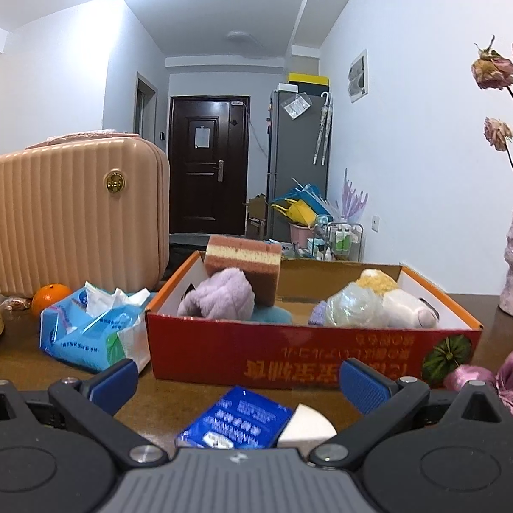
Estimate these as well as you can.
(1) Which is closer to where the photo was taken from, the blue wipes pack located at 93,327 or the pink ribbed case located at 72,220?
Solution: The blue wipes pack.
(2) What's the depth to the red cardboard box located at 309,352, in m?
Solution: 0.259 metres.
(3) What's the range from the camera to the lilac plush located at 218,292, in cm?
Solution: 26.2 centimetres.
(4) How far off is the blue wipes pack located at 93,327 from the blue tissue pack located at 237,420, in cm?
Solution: 17.0 centimetres.
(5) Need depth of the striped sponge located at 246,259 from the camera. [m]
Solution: 0.287 metres.
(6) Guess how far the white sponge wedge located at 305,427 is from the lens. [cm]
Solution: 20.7 centimetres.
